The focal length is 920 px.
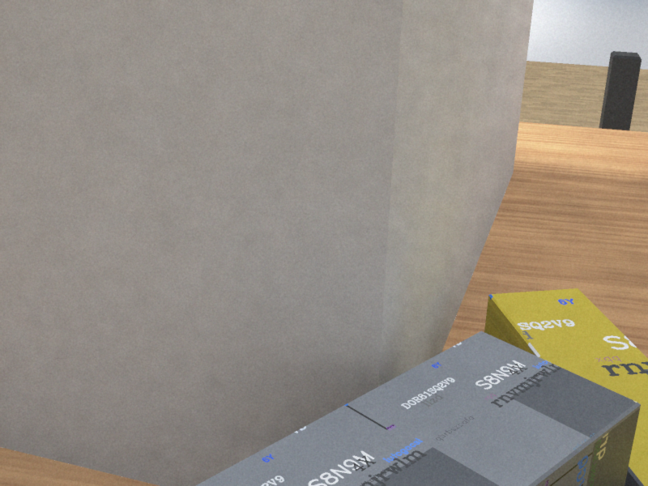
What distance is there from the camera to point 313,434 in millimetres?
250

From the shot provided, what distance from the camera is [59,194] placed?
0.986 ft

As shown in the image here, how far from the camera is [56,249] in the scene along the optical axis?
31.0 centimetres

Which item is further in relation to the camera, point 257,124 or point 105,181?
point 105,181

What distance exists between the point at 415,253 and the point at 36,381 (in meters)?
0.145

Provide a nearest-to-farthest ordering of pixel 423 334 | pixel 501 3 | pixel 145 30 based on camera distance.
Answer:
pixel 145 30 → pixel 423 334 → pixel 501 3

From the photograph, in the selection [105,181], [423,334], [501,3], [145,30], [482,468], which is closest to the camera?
[482,468]

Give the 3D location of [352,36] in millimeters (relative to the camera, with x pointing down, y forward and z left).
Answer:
(-56, 251, -8)

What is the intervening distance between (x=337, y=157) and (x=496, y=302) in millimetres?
160

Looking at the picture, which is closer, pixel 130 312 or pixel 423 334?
pixel 130 312

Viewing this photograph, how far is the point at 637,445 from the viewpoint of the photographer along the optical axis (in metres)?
0.308

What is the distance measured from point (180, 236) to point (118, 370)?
6.1 cm

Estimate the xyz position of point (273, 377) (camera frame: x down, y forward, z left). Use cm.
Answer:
(4.4, 30.2, 1.7)

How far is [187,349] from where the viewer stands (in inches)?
12.16

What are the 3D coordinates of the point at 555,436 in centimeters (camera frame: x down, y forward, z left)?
(5.3, 25.3, -6.3)

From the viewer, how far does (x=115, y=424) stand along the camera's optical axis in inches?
13.06

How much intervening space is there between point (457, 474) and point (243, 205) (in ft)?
0.335

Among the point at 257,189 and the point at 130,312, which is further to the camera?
the point at 130,312

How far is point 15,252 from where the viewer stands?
315mm

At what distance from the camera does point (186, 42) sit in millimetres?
266

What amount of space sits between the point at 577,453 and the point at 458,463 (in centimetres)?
3.3

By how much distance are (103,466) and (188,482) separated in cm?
3.5

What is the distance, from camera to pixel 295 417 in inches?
12.04
